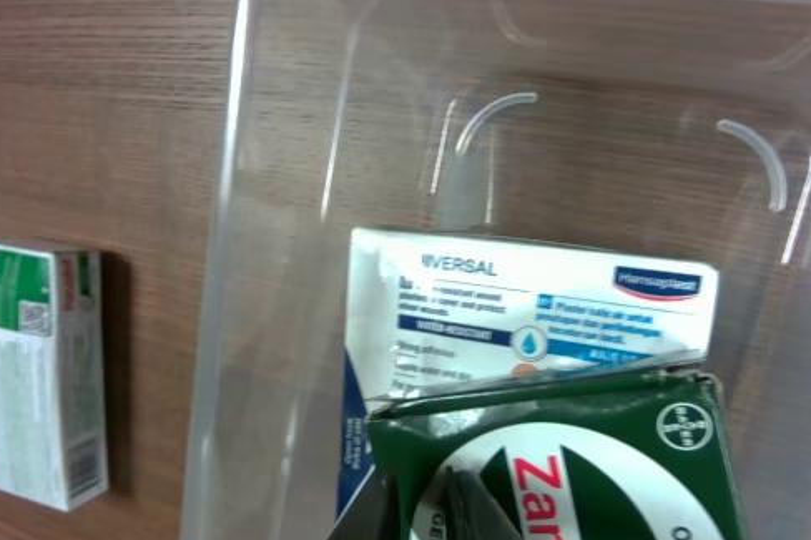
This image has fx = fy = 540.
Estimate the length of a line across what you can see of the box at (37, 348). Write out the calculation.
True size ≈ 11.7 cm
Edge pixels: (34, 241), (43, 503)
Size in pixels = √((43 − 34)² + (503 − 241)²) = 262 px
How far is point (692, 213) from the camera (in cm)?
16.6
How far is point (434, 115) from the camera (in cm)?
18.8
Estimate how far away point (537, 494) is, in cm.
10.2
